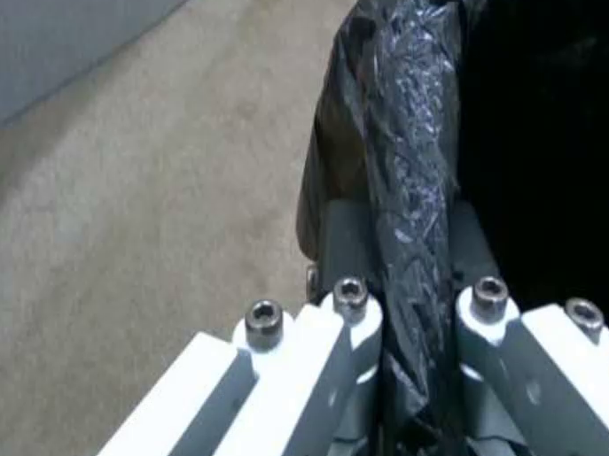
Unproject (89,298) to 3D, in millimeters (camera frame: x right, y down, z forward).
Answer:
(-236, 58, 518)

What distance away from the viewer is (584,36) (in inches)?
6.36

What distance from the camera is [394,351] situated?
85mm

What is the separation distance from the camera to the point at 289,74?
0.802 metres

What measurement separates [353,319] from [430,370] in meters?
0.017

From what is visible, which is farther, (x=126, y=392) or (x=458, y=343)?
(x=126, y=392)

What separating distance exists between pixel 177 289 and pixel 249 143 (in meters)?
0.222

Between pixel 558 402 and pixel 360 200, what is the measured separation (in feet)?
0.204

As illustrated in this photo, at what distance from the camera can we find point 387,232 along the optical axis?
3.65 inches

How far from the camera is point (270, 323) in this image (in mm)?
85

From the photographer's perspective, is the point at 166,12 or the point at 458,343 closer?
the point at 458,343

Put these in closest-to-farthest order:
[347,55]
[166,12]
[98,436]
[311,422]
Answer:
1. [311,422]
2. [347,55]
3. [98,436]
4. [166,12]

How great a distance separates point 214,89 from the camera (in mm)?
731

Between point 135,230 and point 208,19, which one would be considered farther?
point 208,19

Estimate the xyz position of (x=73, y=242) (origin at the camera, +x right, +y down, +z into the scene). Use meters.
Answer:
(-0.269, 0.011, 0.544)

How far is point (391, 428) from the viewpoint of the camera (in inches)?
3.30

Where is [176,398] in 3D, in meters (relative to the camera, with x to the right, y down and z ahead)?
(-0.019, 0.020, 0.071)

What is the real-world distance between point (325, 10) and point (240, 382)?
3.117 feet

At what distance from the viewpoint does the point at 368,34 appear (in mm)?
116

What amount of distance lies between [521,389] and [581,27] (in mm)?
141

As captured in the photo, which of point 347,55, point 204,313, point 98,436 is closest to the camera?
point 347,55

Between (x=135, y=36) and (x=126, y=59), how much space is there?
0.133ft

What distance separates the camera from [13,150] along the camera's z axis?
22.86 inches
